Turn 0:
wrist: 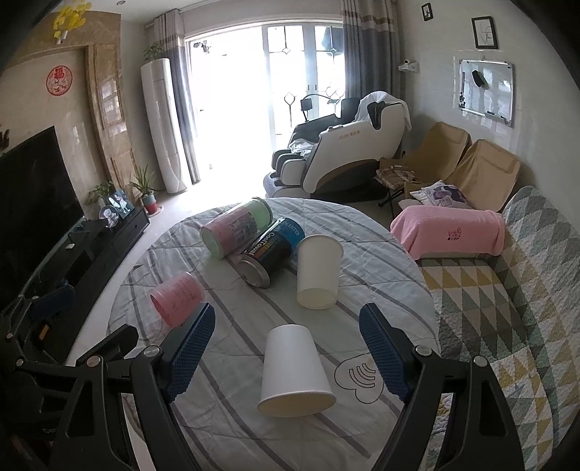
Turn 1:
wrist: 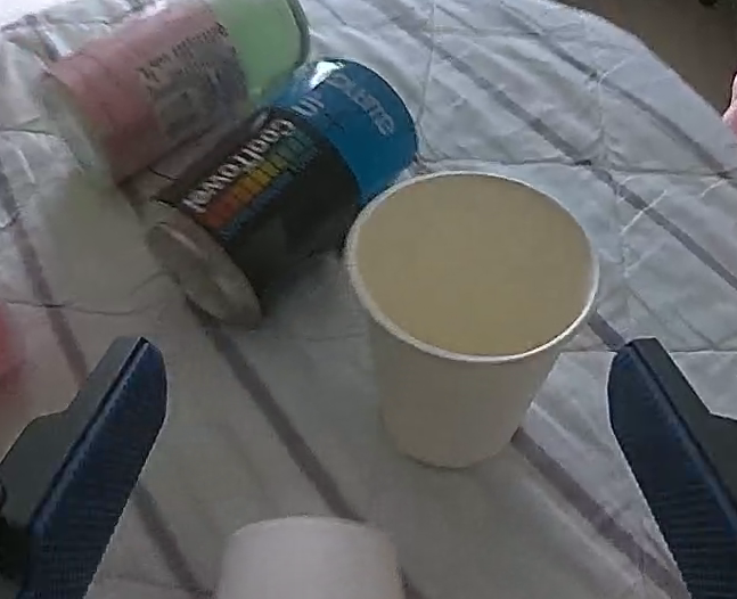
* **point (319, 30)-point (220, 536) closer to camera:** point (220, 536)
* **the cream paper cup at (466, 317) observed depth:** 0.229 m
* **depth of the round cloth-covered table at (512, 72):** 0.372 m
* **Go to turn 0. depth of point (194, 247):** 0.421 m
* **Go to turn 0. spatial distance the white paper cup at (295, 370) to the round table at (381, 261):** 0.255 m
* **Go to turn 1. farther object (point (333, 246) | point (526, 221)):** point (333, 246)
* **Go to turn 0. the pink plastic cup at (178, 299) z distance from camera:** 0.263 m
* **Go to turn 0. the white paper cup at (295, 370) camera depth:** 0.174 m
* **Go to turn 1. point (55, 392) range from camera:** 0.267 m
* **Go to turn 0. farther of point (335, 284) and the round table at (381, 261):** the round table at (381, 261)
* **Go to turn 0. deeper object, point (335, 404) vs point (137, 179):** point (137, 179)
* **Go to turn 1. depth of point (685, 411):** 0.093 m
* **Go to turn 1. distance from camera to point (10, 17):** 1.661 m
